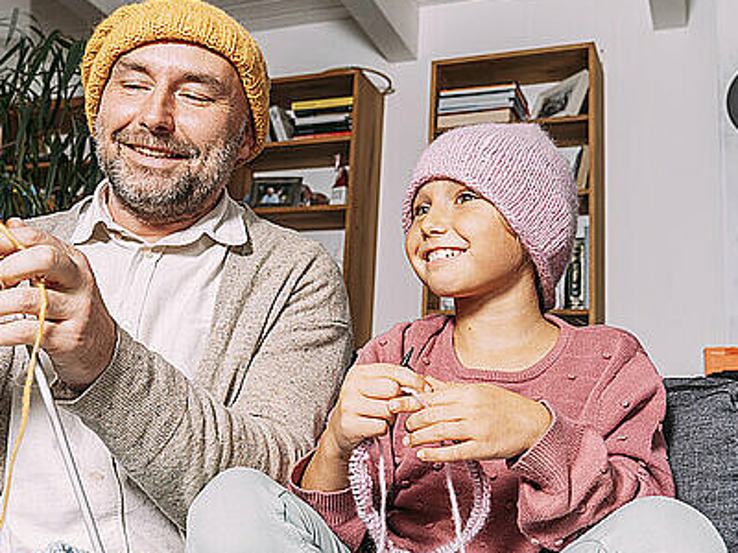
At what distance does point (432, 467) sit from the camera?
1.19 meters

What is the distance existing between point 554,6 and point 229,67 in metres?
2.97

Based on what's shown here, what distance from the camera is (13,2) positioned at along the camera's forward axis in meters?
4.27

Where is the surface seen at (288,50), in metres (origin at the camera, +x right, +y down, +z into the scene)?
(-0.36, -1.01, 4.56)

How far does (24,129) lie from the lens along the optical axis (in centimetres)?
258

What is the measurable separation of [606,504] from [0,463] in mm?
754

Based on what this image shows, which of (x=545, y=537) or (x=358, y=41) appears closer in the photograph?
(x=545, y=537)

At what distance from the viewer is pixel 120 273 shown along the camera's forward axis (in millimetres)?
1405

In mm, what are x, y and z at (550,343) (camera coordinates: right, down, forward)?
(225, 84, 1291)

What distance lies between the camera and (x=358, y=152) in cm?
409

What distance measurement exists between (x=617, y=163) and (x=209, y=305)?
9.36 ft

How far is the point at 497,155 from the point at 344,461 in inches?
17.9

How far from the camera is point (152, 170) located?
143 cm

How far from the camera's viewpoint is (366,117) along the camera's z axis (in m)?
4.17

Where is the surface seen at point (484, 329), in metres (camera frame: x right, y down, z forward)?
(0.15, 0.07, 1.31)

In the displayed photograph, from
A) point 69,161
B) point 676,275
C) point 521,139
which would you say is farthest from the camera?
point 676,275

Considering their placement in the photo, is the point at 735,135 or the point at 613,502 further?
the point at 735,135

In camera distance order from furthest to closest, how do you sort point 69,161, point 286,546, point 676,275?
1. point 676,275
2. point 69,161
3. point 286,546

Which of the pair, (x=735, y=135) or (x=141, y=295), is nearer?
(x=141, y=295)

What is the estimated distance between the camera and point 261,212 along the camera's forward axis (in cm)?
422

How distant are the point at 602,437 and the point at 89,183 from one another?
6.15ft

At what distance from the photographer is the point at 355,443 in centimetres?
103

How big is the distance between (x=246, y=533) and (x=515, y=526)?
1.16 ft
